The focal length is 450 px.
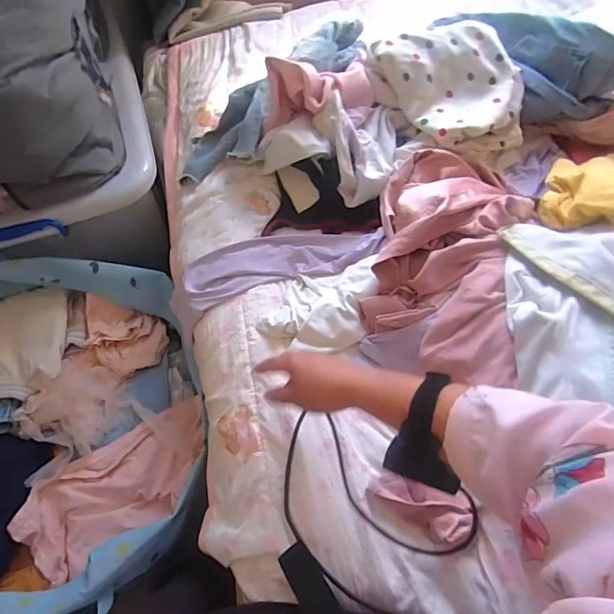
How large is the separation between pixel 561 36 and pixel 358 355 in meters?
0.604

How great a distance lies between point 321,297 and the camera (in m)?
0.650

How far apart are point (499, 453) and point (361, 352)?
31.3cm

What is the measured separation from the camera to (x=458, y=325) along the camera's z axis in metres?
0.556

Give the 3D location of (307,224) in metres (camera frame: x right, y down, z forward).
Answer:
(0.001, -0.133, 0.728)

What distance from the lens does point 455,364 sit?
1.781ft

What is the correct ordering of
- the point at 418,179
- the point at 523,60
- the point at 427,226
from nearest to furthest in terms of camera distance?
the point at 427,226, the point at 418,179, the point at 523,60

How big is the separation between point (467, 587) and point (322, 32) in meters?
0.889

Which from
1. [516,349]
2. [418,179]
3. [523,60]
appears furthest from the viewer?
[523,60]

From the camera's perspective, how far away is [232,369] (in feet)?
1.977

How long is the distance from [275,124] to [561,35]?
1.554 ft

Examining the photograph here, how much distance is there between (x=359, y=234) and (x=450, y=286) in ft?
0.615

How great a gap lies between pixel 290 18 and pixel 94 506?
1.055 meters

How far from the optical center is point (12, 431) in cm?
83.2

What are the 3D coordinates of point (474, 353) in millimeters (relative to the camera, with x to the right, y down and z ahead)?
(202, 56, 543)

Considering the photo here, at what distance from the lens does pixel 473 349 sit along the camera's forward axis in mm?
546

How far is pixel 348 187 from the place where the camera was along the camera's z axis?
2.249 ft

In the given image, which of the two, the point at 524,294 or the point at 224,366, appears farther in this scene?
the point at 224,366

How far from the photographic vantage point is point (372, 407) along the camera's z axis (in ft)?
1.320

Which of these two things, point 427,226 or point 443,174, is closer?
point 427,226

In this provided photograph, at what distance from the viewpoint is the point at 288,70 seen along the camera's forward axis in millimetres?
682

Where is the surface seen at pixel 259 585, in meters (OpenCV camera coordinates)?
(-0.053, 0.313, 0.506)

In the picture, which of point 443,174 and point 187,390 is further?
point 187,390
